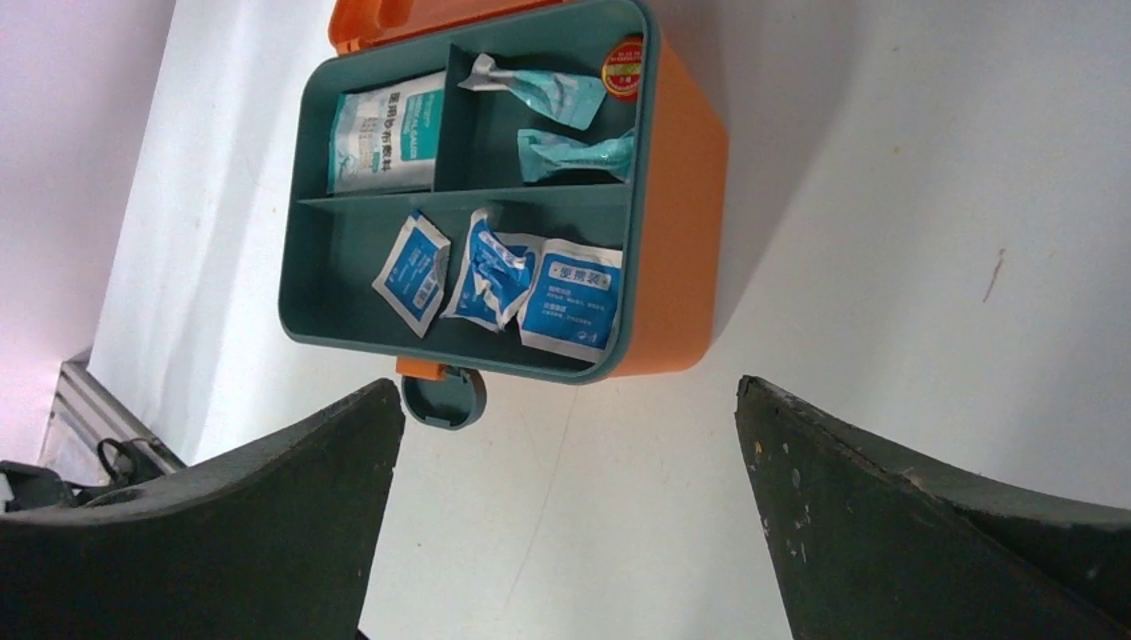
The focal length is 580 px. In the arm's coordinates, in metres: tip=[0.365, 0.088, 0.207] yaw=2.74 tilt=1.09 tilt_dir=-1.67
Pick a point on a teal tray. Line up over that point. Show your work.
Teal tray: pixel (460, 198)
Going straight down, the gripper lands at: (746, 392)
Offset right in the picture: about -0.098 m
Offset up in the picture: about 0.090 m
Picture right, in the arm's axes = (cos(yaw), sin(yaw)) = (cos(2.74), sin(2.74)) = (-0.920, 0.391)
Picture up, in the arm's axes = (-sin(yaw), cos(yaw)) = (-0.391, -0.920)
Move = offset right * picture right + offset up * picture up = -0.098 * (-0.920, 0.391) + 0.090 * (-0.391, -0.920) = (0.055, -0.121) m
New position = tip + move = (0.365, 0.088) + (0.055, -0.121) = (0.420, -0.033) m
Length of the move = sqrt(0.055^2 + (-0.121)^2) = 0.133 m
Already lined up (within 0.02 m)? 0.133 >= 0.02, so no
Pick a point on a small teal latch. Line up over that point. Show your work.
Small teal latch: pixel (444, 398)
Going straight down, the gripper lands at: (746, 392)
Offset right in the picture: about -0.123 m
Offset up in the picture: about -0.002 m
Picture right, in the arm's axes = (cos(yaw), sin(yaw)) = (cos(2.74), sin(2.74)) = (-0.920, 0.391)
Picture up, in the arm's axes = (-sin(yaw), cos(yaw)) = (-0.391, -0.920)
Move = offset right * picture right + offset up * picture up = -0.123 * (-0.920, 0.391) + (-0.002) * (-0.391, -0.920) = (0.114, -0.046) m
New position = tip + move = (0.365, 0.088) + (0.114, -0.046) = (0.479, 0.042) m
Length of the move = sqrt(0.114^2 + (-0.046)^2) = 0.123 m
Already lined up (within 0.02 m)? 0.123 >= 0.02, so no
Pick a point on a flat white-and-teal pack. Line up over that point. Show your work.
Flat white-and-teal pack: pixel (387, 134)
Going straight down, the gripper lands at: (746, 392)
Offset right in the picture: about -0.152 m
Offset up in the picture: about 0.136 m
Picture right, in the arm's axes = (cos(yaw), sin(yaw)) = (cos(2.74), sin(2.74)) = (-0.920, 0.391)
Picture up, in the arm's axes = (-sin(yaw), cos(yaw)) = (-0.391, -0.920)
Move = offset right * picture right + offset up * picture up = -0.152 * (-0.920, 0.391) + 0.136 * (-0.391, -0.920) = (0.087, -0.185) m
New position = tip + move = (0.365, 0.088) + (0.087, -0.185) = (0.452, -0.097) m
Length of the move = sqrt(0.087^2 + (-0.185)^2) = 0.204 m
Already lined up (within 0.02 m)? 0.204 >= 0.02, so no
